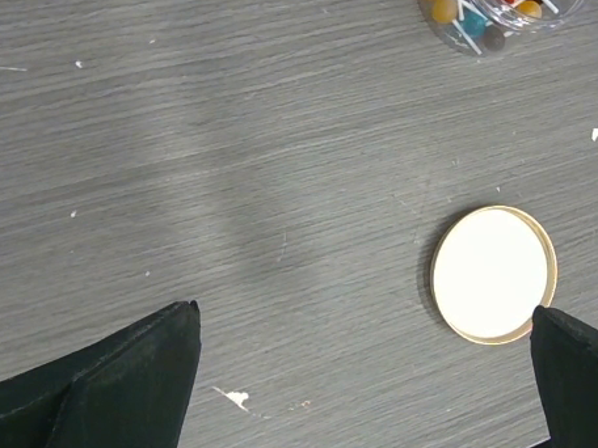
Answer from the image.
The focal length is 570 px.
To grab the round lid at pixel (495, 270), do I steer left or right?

right

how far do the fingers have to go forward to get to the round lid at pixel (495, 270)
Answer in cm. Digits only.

13.4

